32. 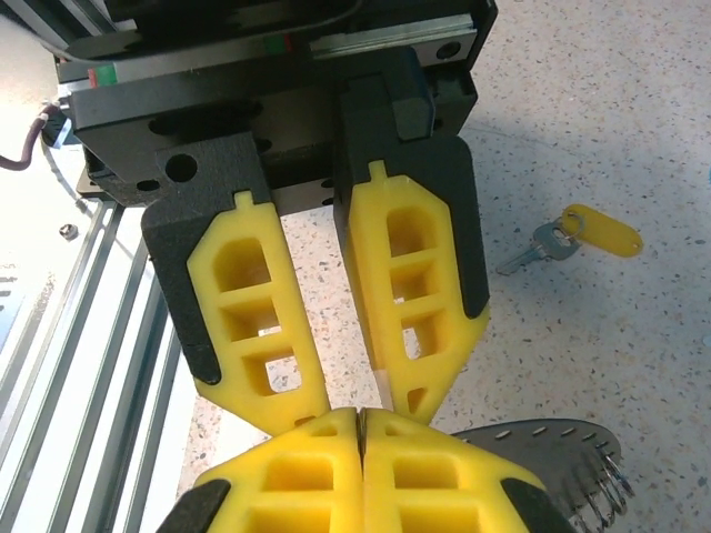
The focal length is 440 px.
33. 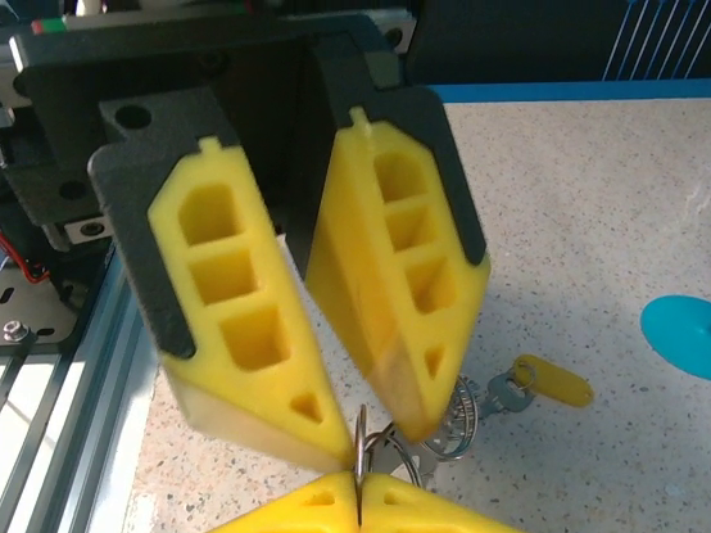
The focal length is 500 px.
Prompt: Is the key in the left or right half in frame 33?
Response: right

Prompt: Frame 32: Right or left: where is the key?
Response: right

